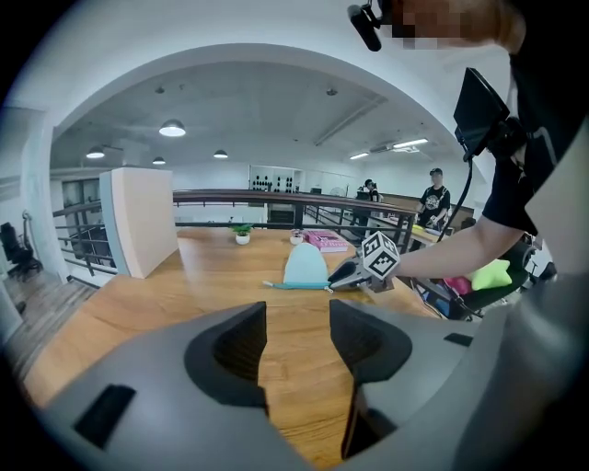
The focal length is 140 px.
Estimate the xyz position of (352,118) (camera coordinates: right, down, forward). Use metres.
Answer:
(1.593, -3.292, 3.112)

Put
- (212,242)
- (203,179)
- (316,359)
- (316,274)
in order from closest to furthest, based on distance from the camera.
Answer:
(316,359) → (316,274) → (212,242) → (203,179)

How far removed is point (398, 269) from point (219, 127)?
620.0 centimetres

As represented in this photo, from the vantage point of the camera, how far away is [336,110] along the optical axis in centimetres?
304.3

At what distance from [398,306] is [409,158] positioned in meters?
6.150

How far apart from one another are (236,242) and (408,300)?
719mm

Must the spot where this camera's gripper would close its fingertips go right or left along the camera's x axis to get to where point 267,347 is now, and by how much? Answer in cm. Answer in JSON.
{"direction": "left", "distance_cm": 5.9}

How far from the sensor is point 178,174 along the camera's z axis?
5022 mm

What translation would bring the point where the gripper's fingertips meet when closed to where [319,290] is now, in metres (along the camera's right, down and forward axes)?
(0.061, 0.108, 0.270)

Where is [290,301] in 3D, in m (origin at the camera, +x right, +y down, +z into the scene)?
(-0.014, 0.170, 0.330)

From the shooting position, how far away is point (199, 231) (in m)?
0.723

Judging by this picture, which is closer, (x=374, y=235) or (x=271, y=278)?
(x=374, y=235)

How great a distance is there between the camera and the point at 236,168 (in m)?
5.691

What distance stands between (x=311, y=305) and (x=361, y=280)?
0.140 m

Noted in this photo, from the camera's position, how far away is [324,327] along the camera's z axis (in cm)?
26.1

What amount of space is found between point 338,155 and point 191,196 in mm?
6747

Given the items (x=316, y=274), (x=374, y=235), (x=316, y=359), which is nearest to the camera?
(x=316, y=359)

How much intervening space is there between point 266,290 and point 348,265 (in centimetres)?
24.1

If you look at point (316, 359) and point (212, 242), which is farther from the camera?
point (212, 242)

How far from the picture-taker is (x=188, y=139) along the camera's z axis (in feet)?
13.658

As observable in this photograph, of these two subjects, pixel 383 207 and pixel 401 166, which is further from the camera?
pixel 401 166

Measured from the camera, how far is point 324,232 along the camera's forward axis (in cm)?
84.5

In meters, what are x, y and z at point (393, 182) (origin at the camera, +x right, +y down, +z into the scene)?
(3.967, -2.097, 4.797)

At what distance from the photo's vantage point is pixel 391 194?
4962mm

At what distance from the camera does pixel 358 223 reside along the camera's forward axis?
2.542 metres

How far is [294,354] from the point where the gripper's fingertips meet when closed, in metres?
0.183

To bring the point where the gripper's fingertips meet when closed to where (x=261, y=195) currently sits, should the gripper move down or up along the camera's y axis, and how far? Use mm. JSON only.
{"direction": "up", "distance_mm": 314}
